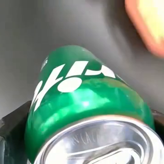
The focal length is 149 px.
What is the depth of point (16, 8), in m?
0.298
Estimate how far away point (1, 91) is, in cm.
33.7
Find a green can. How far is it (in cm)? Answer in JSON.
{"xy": [88, 114], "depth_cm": 6.8}
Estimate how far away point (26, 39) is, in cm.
30.6
